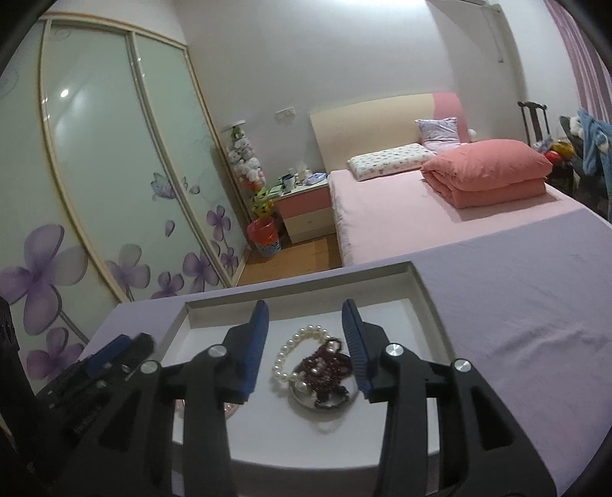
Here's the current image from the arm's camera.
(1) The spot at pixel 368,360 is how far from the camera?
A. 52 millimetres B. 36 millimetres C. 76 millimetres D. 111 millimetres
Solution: C
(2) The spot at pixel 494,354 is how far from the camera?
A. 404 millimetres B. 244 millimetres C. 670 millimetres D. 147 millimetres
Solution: D
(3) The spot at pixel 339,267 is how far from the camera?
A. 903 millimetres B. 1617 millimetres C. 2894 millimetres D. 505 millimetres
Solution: B
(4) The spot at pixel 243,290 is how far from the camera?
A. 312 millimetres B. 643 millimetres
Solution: A
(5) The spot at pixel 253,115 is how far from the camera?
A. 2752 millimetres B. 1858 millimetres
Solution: B
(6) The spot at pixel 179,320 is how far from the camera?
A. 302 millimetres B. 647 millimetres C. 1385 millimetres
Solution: A
